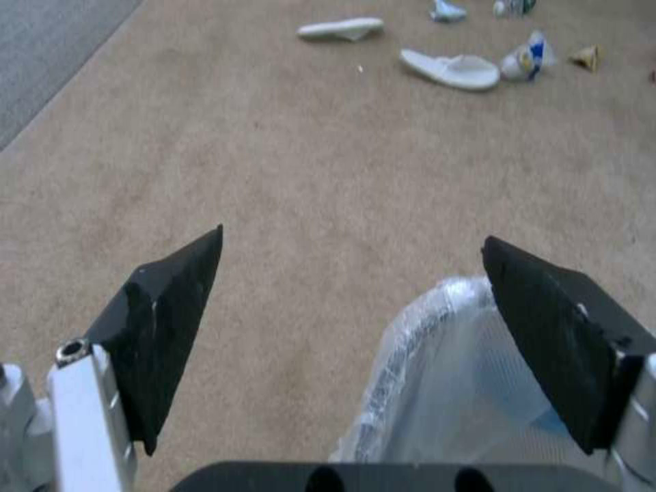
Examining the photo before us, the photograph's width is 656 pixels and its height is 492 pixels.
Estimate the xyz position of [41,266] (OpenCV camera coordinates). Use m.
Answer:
(-0.463, 0.023, 0.521)

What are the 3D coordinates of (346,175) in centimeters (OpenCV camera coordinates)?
(3.6, -10.9, 66.6)

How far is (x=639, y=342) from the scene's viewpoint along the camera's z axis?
0.246 ft

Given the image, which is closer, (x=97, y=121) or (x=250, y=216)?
(x=250, y=216)

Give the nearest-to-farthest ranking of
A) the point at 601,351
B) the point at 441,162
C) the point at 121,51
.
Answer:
the point at 601,351, the point at 441,162, the point at 121,51

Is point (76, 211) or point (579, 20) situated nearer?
point (76, 211)

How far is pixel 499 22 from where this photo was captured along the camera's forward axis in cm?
107.6

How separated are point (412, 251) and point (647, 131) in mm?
704

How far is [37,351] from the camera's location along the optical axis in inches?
17.80

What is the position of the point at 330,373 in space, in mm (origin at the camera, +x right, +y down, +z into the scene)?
(2, 131, 461)

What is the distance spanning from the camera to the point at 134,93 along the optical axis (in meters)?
0.776

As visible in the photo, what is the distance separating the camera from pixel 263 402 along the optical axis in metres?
0.436

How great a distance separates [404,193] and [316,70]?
1.279 ft

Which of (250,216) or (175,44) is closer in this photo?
(250,216)

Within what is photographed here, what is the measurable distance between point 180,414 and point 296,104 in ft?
1.848

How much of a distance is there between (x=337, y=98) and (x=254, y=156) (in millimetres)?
250

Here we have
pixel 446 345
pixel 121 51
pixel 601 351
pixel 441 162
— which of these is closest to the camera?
pixel 601 351

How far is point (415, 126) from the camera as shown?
0.763 meters

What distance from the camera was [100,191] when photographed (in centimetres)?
61.0

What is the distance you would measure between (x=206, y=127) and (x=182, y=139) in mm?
56

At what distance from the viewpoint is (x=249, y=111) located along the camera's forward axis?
76.1 cm

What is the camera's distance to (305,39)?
0.949 m

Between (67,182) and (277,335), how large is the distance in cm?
48.1
